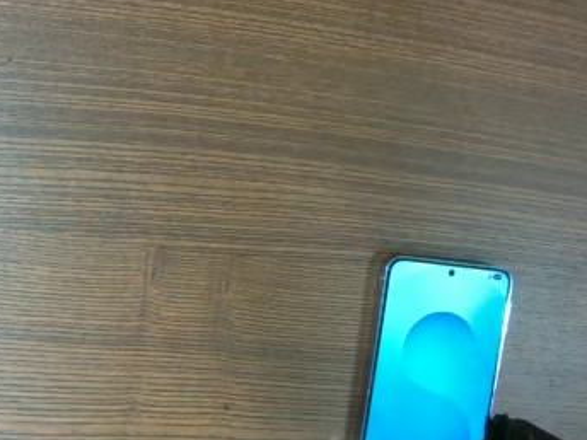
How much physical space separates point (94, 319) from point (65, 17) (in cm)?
14.1

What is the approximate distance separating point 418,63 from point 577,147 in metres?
0.103

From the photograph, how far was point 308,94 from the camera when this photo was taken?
0.914ft

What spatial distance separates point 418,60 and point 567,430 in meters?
0.224

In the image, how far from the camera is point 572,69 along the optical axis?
31.7 cm

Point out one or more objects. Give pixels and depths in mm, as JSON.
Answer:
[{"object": "phone", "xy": [430, 398], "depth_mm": 293}]

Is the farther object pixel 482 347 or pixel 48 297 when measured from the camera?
pixel 482 347

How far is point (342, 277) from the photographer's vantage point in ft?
0.939

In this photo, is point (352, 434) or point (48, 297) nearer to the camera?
point (48, 297)

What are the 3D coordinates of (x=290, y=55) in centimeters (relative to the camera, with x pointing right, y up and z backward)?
(-0.2, 8.0, -27.6)

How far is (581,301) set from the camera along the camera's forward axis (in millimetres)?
324

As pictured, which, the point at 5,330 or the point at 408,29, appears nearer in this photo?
the point at 5,330

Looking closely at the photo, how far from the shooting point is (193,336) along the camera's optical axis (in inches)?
10.51

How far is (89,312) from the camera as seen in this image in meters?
0.253

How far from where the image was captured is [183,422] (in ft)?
0.875

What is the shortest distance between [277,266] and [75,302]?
0.099 m

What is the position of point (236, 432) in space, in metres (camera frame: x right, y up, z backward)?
(-0.029, -0.108, -0.274)

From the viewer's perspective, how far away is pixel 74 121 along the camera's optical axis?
0.818ft
